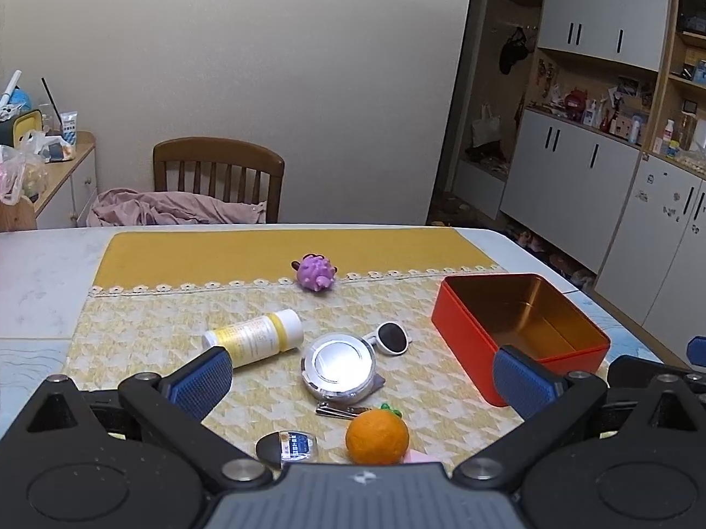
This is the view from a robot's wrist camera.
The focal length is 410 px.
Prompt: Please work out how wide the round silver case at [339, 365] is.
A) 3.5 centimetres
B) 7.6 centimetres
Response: B

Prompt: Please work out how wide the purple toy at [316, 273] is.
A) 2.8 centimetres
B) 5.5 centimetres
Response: B

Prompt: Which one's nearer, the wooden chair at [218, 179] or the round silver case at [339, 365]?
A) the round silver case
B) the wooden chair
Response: A

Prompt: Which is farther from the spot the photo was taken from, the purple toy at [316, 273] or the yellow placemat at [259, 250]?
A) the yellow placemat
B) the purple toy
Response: A

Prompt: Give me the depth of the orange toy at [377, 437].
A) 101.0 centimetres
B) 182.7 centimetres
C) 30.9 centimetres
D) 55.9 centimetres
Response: C

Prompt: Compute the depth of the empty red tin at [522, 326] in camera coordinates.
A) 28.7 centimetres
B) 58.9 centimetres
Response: B

